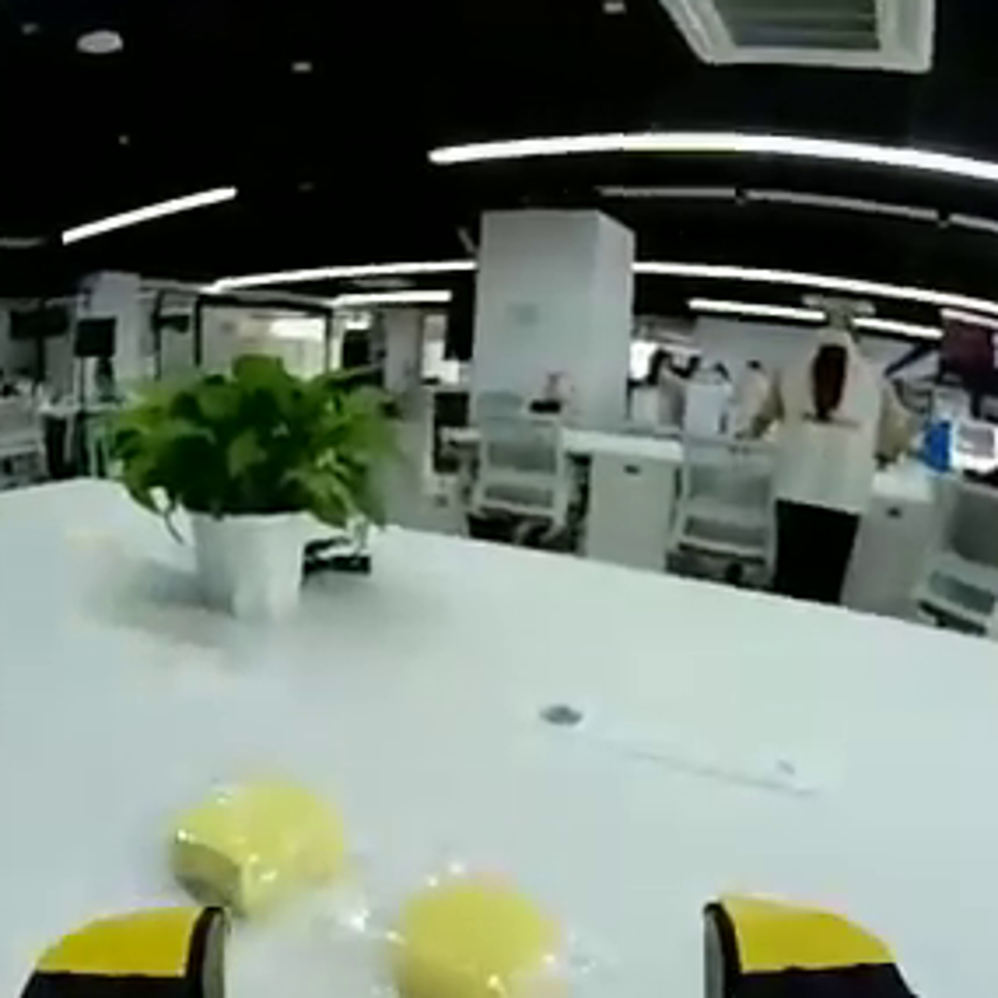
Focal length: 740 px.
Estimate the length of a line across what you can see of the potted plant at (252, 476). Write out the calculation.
True span ≈ 26.7 cm
Endpoints: (190, 522), (368, 392)
Span in pixels = √((368 − 190)² + (522 − 392)²) = 220 px
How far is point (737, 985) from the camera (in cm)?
7.7
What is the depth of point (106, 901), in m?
0.379
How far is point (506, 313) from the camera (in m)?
5.527
